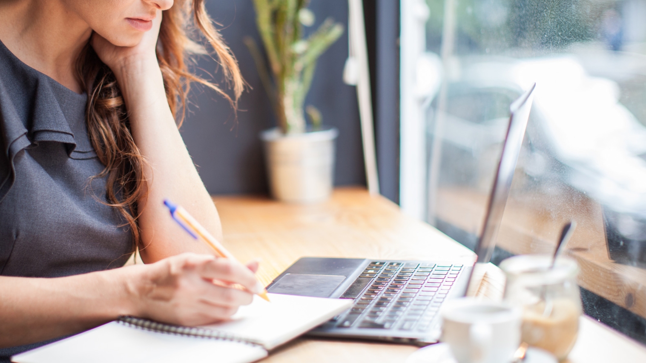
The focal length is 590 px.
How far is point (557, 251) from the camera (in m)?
0.637
